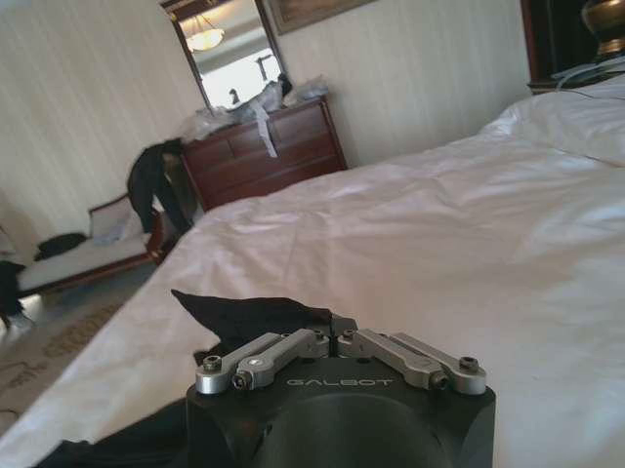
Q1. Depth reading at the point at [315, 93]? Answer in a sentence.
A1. From where the picture was taken, the point at [315, 93] is about 2.61 metres away.

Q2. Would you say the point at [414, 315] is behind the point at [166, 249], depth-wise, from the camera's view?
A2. no

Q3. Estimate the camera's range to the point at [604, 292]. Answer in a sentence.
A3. The camera sees the point at [604, 292] at a depth of 0.40 metres.

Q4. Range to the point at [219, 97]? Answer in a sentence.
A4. Seen from the camera, the point at [219, 97] lies at a depth of 3.08 metres.

